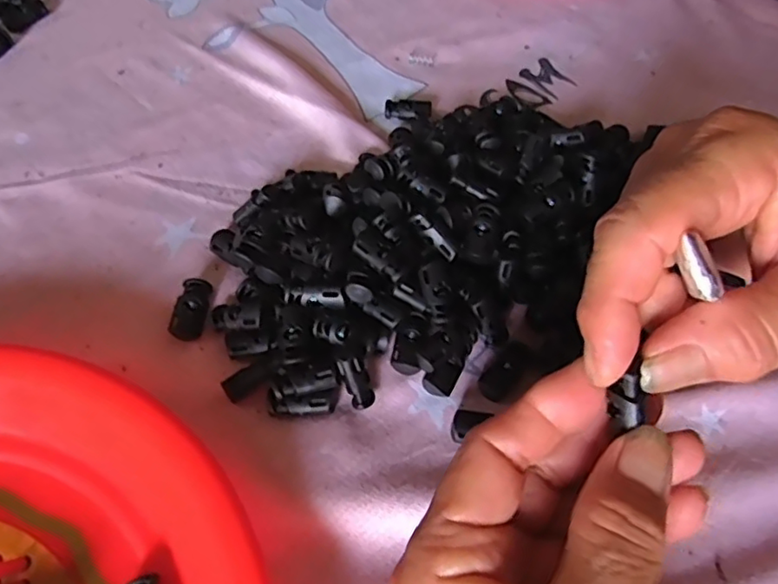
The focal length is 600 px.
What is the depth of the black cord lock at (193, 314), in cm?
27.3
